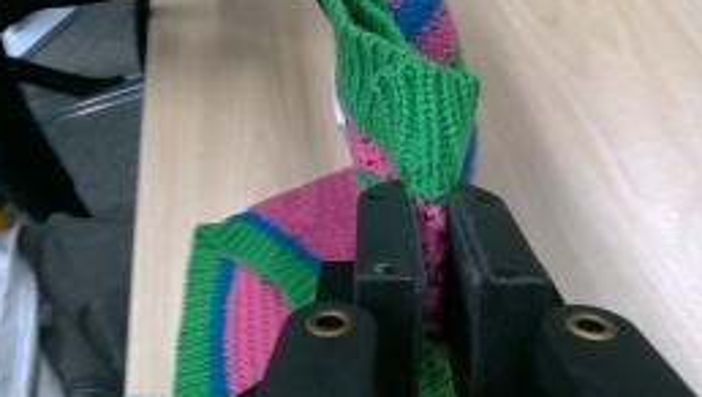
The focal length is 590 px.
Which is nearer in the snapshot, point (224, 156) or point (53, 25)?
point (224, 156)

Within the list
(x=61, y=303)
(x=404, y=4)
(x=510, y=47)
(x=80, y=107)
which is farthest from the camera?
(x=80, y=107)

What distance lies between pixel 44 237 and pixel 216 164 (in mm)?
211

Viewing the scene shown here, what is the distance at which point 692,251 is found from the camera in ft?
0.73

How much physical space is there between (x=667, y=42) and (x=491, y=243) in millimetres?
254

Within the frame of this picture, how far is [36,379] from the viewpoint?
14.00 inches

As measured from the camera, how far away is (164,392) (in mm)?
250

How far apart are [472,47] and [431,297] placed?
0.25 meters

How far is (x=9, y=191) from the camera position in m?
0.55

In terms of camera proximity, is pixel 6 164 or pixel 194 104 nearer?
pixel 194 104

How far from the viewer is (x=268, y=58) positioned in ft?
1.15

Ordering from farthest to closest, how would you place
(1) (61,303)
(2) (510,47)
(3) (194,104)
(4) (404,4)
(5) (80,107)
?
(5) (80,107) → (1) (61,303) → (3) (194,104) → (2) (510,47) → (4) (404,4)

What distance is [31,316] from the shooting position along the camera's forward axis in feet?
1.22

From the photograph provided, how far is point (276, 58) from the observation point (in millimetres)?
350

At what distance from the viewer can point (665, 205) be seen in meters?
0.24

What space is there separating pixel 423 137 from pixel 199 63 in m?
0.28

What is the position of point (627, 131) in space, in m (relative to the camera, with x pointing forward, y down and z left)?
(0.260, -0.030, -0.124)

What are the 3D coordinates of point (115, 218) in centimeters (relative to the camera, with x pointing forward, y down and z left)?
(44.9, 1.5, 17.6)

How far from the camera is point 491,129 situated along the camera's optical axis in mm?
281

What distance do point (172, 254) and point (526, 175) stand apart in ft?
0.56

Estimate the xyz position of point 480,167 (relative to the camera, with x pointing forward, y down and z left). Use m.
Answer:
(0.271, -0.015, -0.060)

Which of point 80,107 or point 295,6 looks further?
point 80,107

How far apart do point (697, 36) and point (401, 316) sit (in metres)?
0.28
